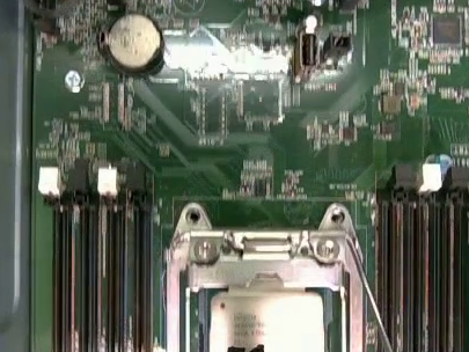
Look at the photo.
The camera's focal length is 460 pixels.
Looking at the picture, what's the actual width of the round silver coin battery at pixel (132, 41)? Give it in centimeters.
2.6 cm.
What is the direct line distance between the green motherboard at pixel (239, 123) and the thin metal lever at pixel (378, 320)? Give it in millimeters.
95 mm.
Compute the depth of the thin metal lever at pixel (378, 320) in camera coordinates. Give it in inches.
7.1 in.
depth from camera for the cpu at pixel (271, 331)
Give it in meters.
0.173 m.
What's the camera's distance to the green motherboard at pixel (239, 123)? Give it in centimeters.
18.3 cm.
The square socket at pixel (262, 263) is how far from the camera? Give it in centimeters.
17.5 cm.
